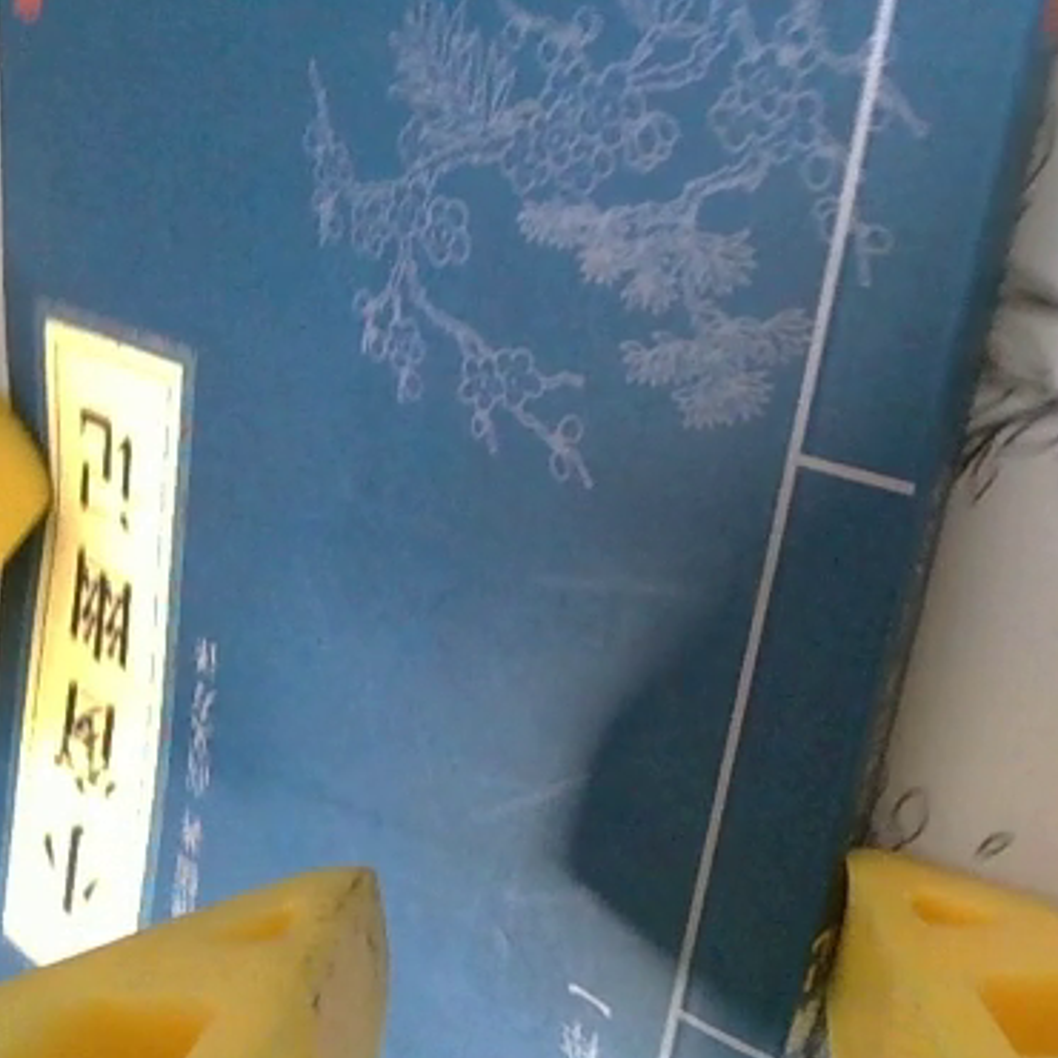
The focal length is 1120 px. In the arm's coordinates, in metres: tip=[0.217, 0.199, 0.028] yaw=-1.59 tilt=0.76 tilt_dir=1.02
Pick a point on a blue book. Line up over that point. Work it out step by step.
Blue book: at (516, 181)
Going straight down, the gripper lands at: (632, 889)
Offset right in the picture: about -0.009 m
Offset up in the picture: about 0.061 m
Picture right, in the arm's axes = (cos(yaw), sin(yaw)) = (cos(-1.59), sin(-1.59)) = (-0.019, -1.000)
Picture up, in the arm's axes = (-sin(yaw), cos(yaw)) = (1.000, -0.019)
Move = offset right * picture right + offset up * picture up = -0.009 * (-0.019, -1.000) + 0.061 * (1.000, -0.019) = (0.061, 0.008) m
Goal = tip + move = (0.217, 0.199) + (0.061, 0.008) = (0.278, 0.207) m
Length of the move = sqrt(0.061^2 + 0.008^2) = 0.062 m
Lined up to begin with (within 0.02 m)? 0.062 >= 0.02, so no
